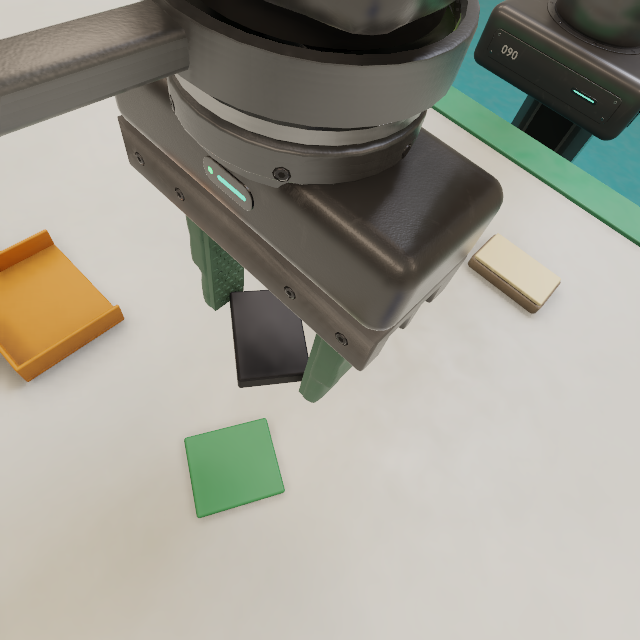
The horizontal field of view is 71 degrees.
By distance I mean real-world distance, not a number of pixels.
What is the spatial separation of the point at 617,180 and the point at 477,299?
1925 millimetres

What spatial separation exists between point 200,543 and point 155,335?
0.157 metres

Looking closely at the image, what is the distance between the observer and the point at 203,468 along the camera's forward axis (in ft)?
0.999

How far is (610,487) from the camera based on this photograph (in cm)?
34.8

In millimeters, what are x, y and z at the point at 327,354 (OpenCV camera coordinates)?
(3, 13, 167)

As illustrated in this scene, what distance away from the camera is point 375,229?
9.6 cm

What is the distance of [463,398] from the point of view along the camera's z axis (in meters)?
0.368

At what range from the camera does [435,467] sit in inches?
13.16

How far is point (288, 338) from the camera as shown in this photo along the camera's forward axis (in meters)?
0.219

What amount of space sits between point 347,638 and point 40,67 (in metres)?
0.316

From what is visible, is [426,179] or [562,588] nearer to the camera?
[426,179]

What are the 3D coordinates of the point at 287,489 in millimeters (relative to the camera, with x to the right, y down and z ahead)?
(-23, 118, 310)

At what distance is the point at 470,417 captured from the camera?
1.180 feet

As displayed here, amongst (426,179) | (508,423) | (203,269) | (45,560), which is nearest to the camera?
(426,179)

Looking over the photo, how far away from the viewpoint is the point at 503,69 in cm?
69.2

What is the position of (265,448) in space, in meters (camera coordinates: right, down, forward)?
(-0.039, 0.092, 0.318)

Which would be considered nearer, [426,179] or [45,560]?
[426,179]

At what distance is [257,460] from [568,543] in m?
0.233

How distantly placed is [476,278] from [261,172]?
14.92 inches

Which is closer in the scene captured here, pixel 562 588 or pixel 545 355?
pixel 562 588

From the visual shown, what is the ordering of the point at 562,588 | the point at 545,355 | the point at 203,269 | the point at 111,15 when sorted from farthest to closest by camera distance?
the point at 545,355
the point at 562,588
the point at 203,269
the point at 111,15

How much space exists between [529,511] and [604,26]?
0.658 metres

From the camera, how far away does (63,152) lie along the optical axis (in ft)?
1.431
